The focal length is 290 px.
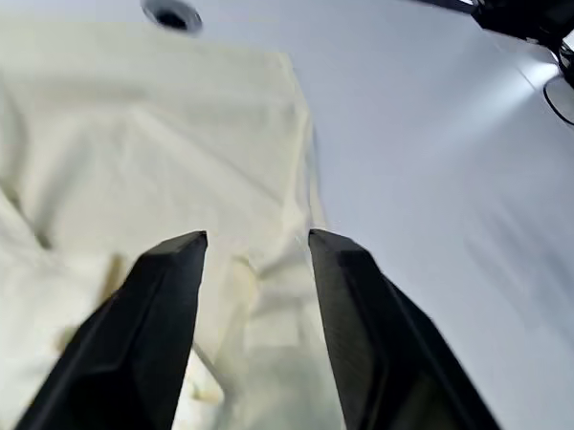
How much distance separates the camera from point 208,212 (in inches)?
8.81

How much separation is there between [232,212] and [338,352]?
0.571 ft

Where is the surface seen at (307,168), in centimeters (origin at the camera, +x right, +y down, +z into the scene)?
(2.0, -4.5, 28.5)

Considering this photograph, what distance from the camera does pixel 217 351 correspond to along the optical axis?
0.571 ft

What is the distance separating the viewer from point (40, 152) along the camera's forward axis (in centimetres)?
20.2

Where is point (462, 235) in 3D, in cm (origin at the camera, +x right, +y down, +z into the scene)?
(18.7, 2.2, 31.3)

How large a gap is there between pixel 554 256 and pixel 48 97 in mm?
540

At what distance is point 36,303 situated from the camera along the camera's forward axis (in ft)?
0.511

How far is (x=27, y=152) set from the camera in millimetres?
199

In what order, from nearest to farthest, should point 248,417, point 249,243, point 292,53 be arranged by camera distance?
point 248,417 → point 249,243 → point 292,53

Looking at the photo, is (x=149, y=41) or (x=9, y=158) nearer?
(x=9, y=158)

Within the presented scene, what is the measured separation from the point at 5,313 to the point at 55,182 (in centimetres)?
8.9

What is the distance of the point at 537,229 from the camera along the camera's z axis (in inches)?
14.46

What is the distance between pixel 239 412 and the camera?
0.528 feet

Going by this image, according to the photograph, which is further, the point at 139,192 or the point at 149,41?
the point at 149,41

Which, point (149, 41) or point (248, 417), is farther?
point (149, 41)

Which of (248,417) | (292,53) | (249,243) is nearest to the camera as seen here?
(248,417)

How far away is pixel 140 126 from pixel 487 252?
1.182 feet

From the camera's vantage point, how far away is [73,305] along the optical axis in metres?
0.161

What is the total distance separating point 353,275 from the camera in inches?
2.60

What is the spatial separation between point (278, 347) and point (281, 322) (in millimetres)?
16

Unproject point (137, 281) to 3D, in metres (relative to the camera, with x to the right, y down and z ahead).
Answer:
(-0.033, 0.015, 0.063)

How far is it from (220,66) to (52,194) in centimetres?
21.0
